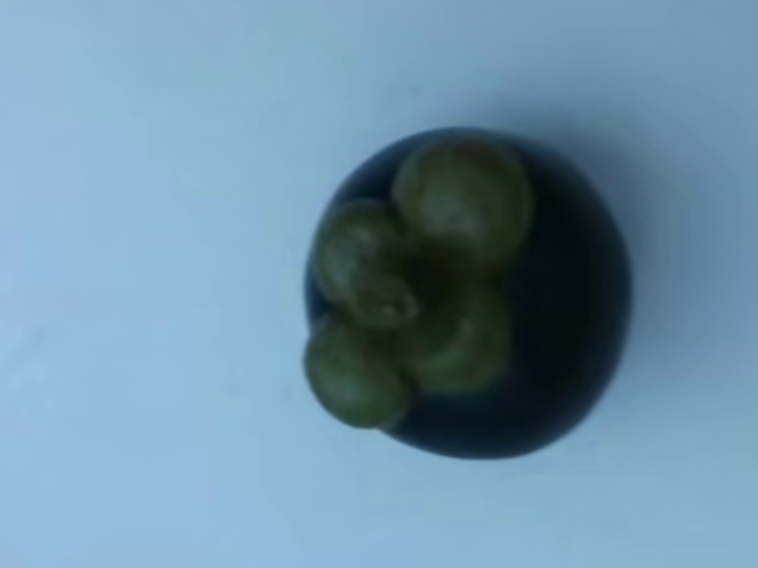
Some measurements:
what depth is the green fruit at [359, 382] at
Answer in mm.
181 millimeters.
Jaw opening for the green fruit at [359, 382] in mm?
21 millimeters.
